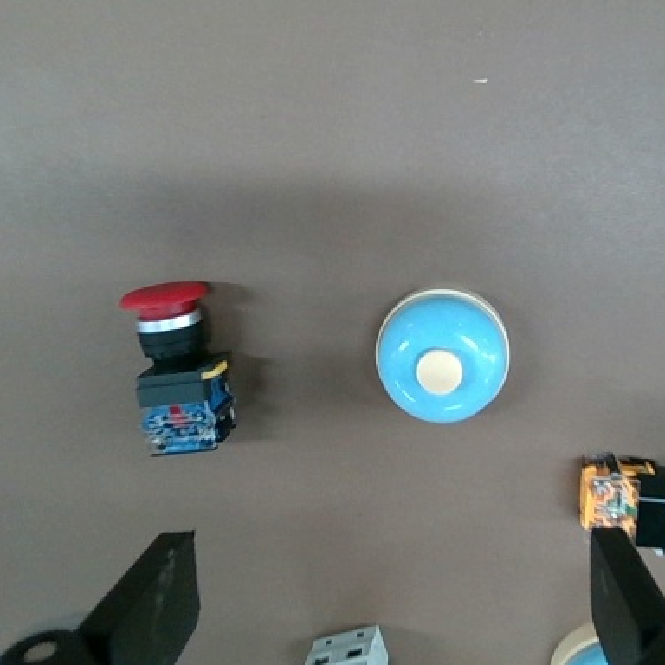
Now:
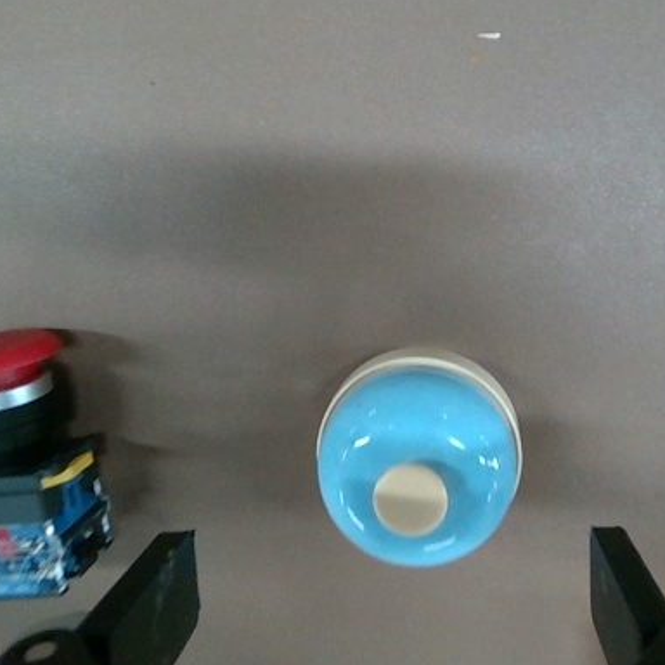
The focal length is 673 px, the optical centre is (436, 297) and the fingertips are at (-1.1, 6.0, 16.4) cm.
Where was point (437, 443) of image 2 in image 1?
[454, 339]
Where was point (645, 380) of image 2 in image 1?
[589, 302]
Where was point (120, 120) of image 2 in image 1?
[240, 141]
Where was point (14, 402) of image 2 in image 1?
[181, 324]
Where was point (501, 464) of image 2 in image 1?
[495, 352]
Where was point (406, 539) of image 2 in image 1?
[436, 398]
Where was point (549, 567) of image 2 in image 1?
[531, 430]
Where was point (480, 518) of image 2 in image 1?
[484, 386]
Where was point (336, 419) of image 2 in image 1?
[389, 329]
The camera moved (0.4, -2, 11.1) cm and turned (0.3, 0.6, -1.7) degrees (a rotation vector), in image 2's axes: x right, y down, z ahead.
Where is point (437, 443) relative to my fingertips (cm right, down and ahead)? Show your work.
Match in image 1: (454, 339)
Lens distortion: small
Without the rotation = (454, 339) rotated by (-0.3, -0.6, 1.7) degrees = (446, 343)
Disparity in y = 343 - 443 = -100 px
Pixels from centre = 343 - 297 = 46 px
Depth = (focal length * move down - pixels from centre * move ahead) / disparity = (673 * (-2) - 46 * 11.1) / (-100) = (-1346 - 510.6) / (-100) = -1856.6 / (-100) = 18.6 cm
Right of the camera = (x - centre x) * depth / focal length = (437 - 436) * 18.6 / 673 = 0.0 cm
Down from the camera = (y - centre y) * depth / focal length = (443 - 297) * 18.6 / 673 = 4.0 cm
Offset = (right, down, depth) - fingertips = (0.0, 4.0, 18.6) - (-1.1, 6.0, 16.4) = (1.1, -2.0, 2.2) cm
Between the fingers? no
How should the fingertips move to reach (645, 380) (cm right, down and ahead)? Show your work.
Match in image 1: (589, 302)
Lens distortion: small
Without the rotation = (589, 302) rotated by (-0.3, -0.6, 1.7) degrees = (581, 310)
Disparity in y = 310 - 380 = -70 px
Pixels from centre = 310 - 297 = 13 px
Depth = (focal length * move down - pixels from centre * move ahead) / disparity = (673 * (-2) - 13 * 11.1) / (-70) = (-1346 - 144.3) / (-70) = -1490.3 / (-70) = 21.3 cm
Right of the camera = (x - centre x) * depth / focal length = (645 - 436) * 21.3 / 673 = 6.6 cm
Down from the camera = (y - centre y) * depth / focal length = (380 - 297) * 21.3 / 673 = 2.6 cm
Offset = (right, down, depth) - fingertips = (6.6, 2.6, 21.3) - (-1.1, 6.0, 16.4) = (7.7, -3.4, 4.9) cm
Between the fingers? no
